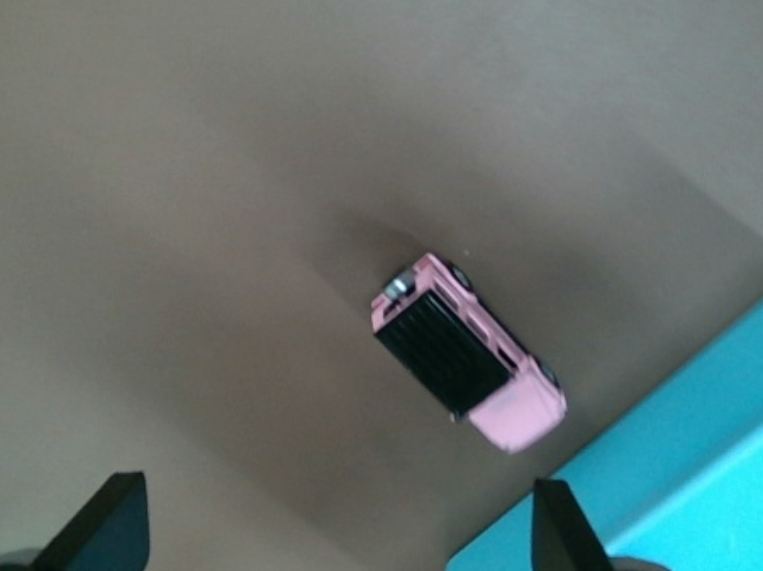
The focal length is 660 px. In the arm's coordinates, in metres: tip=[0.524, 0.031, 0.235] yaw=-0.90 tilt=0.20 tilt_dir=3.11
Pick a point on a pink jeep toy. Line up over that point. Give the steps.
Pink jeep toy: at (428, 315)
Spot straight below the gripper: (419, 248)
Error right in the picture ≈ 0.010 m
Error up in the picture ≈ -0.022 m
Picture right, in the arm's axes = (cos(yaw), sin(yaw)) = (cos(-0.90), sin(-0.90)) = (0.622, -0.783)
Picture up, in the arm's axes = (-sin(yaw), cos(yaw)) = (0.783, 0.622)
Move = error right × picture right + error up × picture up = 0.010 × (0.622, -0.783) + (-0.022) × (0.783, 0.622) = (-0.011, -0.022) m
Goal = tip + move = (0.524, 0.031) + (-0.011, -0.022) = (0.513, 0.009) m
Length of the move = √((-0.011)² + (-0.022)²) = 0.025 m
Lined up to begin with (within 0.02 m)? 0.025 ≥ 0.02, so no
